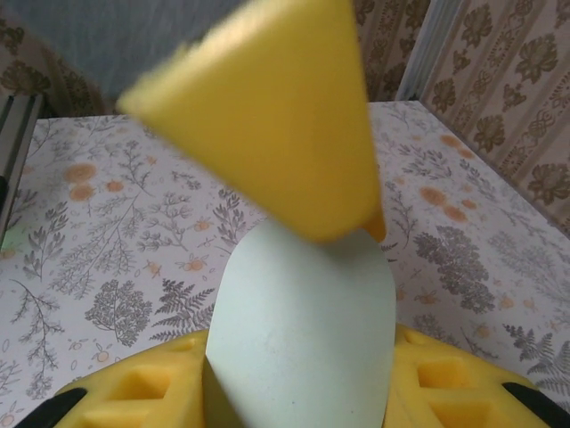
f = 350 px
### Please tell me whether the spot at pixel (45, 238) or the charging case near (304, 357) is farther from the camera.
The spot at pixel (45, 238).

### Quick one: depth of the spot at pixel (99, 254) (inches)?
I'd say 14.8 inches.

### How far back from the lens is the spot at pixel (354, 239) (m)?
It's about 0.081 meters away.

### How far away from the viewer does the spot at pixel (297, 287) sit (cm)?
Maybe 7.8 centimeters.

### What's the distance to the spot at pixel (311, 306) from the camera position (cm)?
Somewhere near 7.6 centimeters.

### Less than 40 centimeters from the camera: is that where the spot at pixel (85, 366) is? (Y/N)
Y

